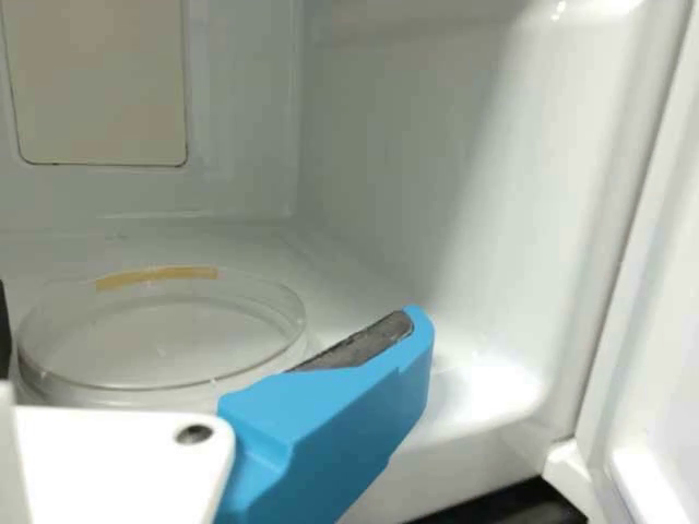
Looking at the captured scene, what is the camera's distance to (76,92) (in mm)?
297

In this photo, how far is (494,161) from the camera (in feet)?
0.610

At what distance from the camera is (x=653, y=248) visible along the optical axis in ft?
0.475

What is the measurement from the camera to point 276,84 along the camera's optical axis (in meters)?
0.330

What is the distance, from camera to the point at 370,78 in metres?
0.262

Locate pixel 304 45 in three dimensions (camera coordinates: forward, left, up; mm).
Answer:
(326, 30, 142)

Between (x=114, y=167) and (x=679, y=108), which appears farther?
(x=114, y=167)

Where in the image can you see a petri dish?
(164, 341)

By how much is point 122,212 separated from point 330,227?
13.9 cm

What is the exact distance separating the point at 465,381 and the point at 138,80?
0.263 m

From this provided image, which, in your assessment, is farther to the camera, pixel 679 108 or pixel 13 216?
pixel 13 216

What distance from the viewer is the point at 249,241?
12.70 inches

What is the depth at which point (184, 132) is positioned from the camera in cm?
32.1

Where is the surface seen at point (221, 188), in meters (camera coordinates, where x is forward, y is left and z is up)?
(0.343, 0.089, 0.051)

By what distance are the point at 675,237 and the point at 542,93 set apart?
6.1 centimetres

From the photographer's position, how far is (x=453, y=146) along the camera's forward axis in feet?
0.677

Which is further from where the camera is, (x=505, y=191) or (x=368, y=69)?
(x=368, y=69)
